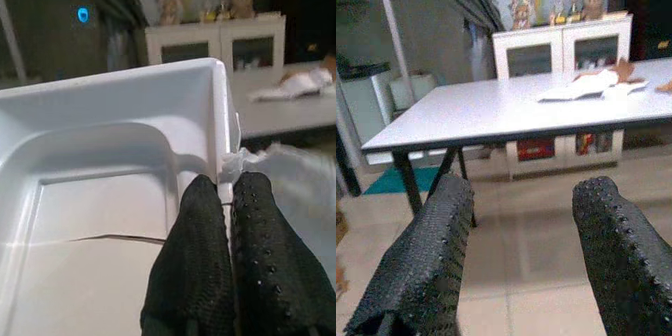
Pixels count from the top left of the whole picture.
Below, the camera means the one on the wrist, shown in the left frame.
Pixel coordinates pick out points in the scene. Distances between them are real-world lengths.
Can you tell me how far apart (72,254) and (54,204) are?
0.025 metres

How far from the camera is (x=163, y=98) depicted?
12.0 cm

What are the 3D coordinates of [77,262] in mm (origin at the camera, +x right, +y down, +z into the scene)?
(-33, 34, 120)

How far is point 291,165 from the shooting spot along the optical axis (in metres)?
0.099

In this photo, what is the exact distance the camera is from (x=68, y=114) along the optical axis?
0.412 ft

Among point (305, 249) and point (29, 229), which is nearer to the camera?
point (305, 249)

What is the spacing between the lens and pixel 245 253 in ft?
0.206

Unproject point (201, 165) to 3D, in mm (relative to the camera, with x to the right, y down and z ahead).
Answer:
(12, -1, 113)

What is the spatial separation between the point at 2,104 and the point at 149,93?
0.056m

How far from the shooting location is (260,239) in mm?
63

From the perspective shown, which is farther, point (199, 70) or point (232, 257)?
point (199, 70)

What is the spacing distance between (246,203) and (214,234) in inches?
0.50

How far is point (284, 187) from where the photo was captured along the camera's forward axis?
0.331 feet

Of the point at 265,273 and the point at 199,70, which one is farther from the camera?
the point at 199,70

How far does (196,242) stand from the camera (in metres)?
0.064

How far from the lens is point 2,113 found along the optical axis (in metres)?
0.127
